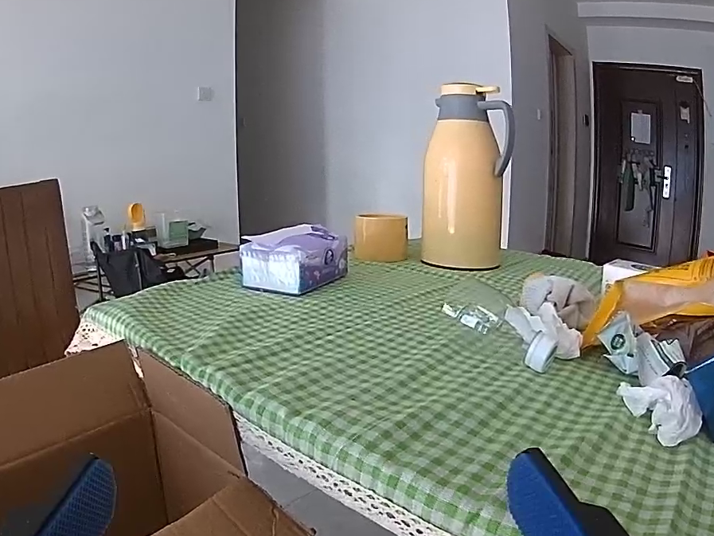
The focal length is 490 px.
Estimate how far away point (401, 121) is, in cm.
322.9
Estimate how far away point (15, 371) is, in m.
0.59
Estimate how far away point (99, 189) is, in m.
2.36
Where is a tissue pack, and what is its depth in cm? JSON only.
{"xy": [294, 260], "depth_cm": 60.3}
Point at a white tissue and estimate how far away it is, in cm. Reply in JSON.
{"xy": [670, 401], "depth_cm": 26.8}
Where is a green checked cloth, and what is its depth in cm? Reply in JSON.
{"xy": [360, 375], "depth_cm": 38.4}
